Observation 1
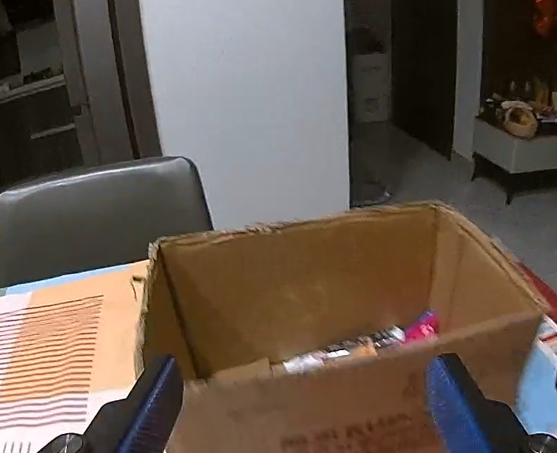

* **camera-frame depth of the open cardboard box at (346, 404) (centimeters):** 21
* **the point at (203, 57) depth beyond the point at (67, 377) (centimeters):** 79
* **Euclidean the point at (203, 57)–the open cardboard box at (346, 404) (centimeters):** 116
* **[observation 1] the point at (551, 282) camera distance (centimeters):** 152
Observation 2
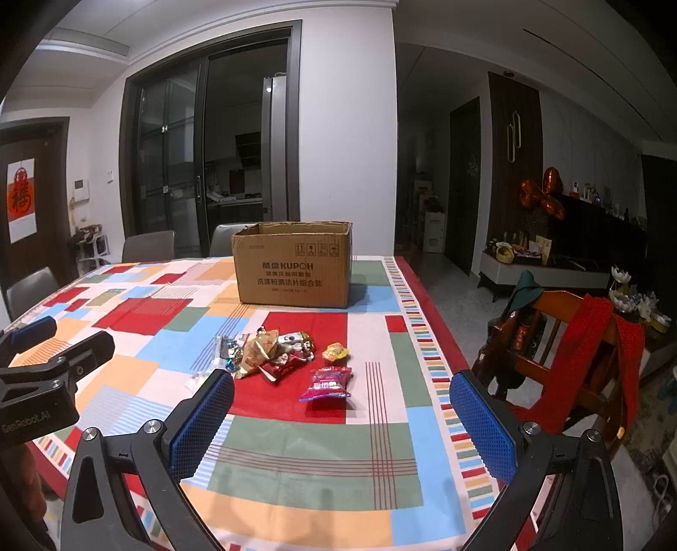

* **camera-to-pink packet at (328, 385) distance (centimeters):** 28
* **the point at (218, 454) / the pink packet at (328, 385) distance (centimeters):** 15
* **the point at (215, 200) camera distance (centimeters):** 345
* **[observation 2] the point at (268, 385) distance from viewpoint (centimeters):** 32
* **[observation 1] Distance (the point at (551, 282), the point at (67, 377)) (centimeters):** 175
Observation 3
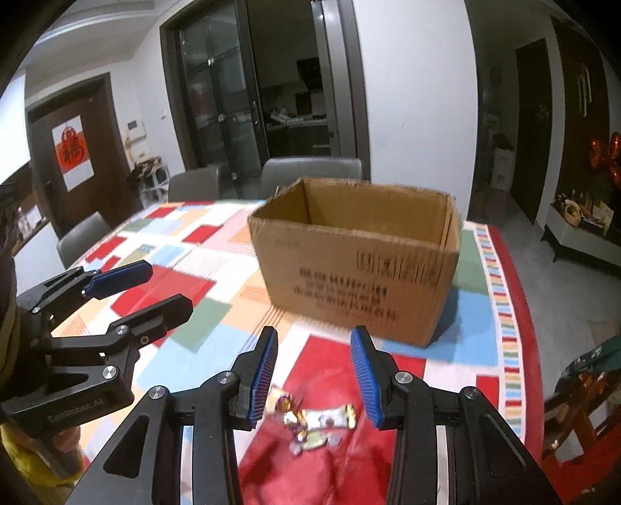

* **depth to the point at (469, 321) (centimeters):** 29
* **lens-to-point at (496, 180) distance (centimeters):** 239
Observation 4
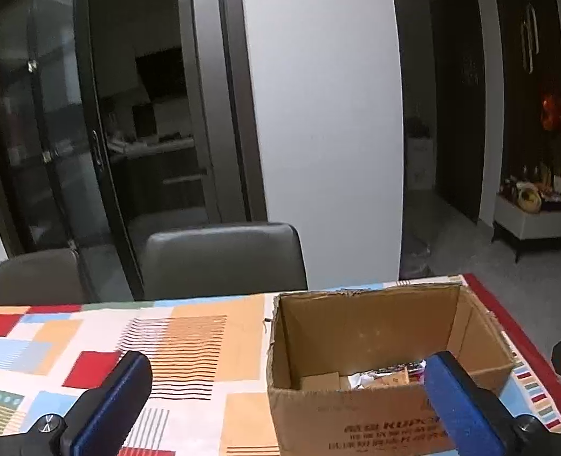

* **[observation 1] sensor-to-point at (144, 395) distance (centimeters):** 9
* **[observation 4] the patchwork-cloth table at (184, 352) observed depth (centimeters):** 52
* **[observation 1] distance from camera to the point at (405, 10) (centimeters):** 287
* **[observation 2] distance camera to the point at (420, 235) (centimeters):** 365
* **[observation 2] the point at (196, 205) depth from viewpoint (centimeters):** 167
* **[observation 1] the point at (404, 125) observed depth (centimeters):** 330
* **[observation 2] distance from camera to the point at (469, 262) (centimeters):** 279
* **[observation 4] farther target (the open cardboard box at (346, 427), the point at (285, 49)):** point at (285, 49)
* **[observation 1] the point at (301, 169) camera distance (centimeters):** 141
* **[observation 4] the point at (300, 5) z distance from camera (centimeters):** 108
